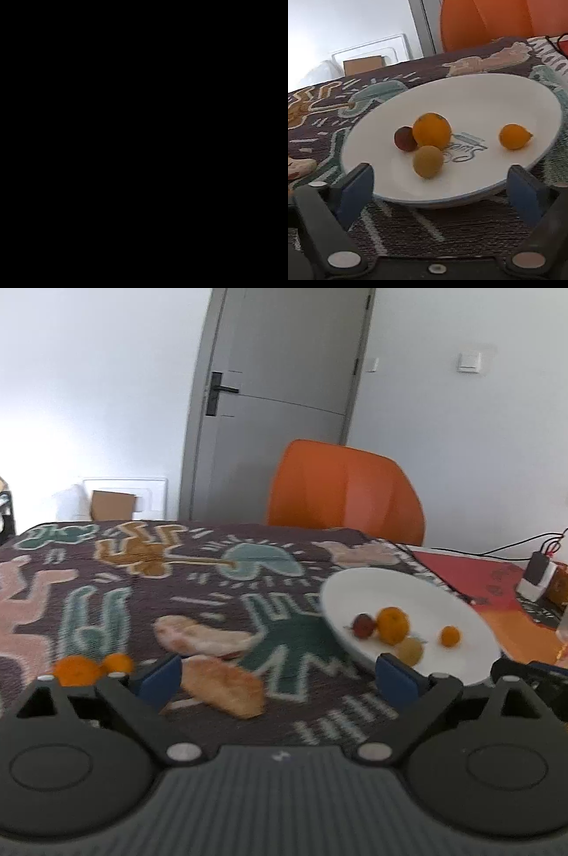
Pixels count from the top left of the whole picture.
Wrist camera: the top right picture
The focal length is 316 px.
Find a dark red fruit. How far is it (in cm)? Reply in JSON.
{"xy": [404, 139], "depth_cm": 31.2}
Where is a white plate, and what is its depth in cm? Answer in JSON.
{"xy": [533, 101], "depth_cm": 29.7}
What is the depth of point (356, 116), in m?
0.434
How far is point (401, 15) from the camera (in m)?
1.737
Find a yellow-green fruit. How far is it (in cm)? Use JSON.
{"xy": [427, 161], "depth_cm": 26.2}
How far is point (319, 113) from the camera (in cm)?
47.5
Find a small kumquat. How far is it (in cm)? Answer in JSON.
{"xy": [513, 136], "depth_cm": 26.7}
